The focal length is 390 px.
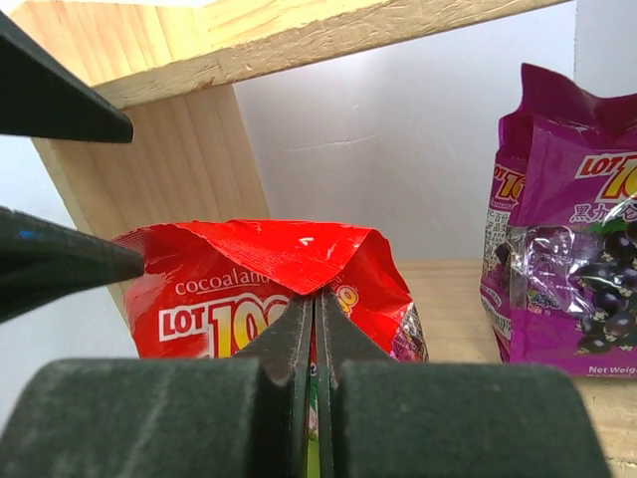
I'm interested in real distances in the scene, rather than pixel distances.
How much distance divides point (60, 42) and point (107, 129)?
0.087 meters

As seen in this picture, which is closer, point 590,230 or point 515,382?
point 515,382

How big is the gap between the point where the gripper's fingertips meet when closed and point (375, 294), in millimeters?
23

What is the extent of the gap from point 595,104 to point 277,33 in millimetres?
174

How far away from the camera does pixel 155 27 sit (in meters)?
0.293

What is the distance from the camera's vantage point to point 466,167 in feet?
1.591

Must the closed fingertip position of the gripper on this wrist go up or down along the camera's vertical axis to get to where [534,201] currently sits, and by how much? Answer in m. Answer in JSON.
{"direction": "up", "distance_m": 0.041}

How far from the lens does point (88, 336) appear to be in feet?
1.533

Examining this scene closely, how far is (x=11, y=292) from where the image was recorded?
0.302 feet

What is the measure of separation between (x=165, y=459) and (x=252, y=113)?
0.430m

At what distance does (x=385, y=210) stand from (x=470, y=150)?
0.126 meters

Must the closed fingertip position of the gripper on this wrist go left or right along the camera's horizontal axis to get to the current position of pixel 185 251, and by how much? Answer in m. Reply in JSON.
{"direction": "left", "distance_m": 0.055}

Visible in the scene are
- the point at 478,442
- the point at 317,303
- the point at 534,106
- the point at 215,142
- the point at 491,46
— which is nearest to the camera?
the point at 478,442

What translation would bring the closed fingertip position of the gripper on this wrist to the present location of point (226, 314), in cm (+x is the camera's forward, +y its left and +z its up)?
(1.4, 3.7, -1.0)

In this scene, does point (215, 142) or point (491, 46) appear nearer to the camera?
point (215, 142)

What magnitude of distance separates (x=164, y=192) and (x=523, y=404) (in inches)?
11.89

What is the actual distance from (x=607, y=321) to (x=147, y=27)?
1.143ft

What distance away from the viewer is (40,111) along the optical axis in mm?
172

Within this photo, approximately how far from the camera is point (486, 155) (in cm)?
48.3

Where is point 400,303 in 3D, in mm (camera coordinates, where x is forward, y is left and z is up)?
(155, -32, -24)

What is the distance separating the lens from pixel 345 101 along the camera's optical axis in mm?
439

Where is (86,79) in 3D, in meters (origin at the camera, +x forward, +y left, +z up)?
(0.241, 0.145, 0.102)

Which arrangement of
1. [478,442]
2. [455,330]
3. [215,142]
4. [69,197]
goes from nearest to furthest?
[478,442] → [69,197] → [455,330] → [215,142]

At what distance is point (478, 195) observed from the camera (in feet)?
1.637

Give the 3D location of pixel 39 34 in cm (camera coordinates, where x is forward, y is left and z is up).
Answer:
(21.7, 15.7, 11.7)

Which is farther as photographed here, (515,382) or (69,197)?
(69,197)

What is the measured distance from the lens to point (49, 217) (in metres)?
0.420
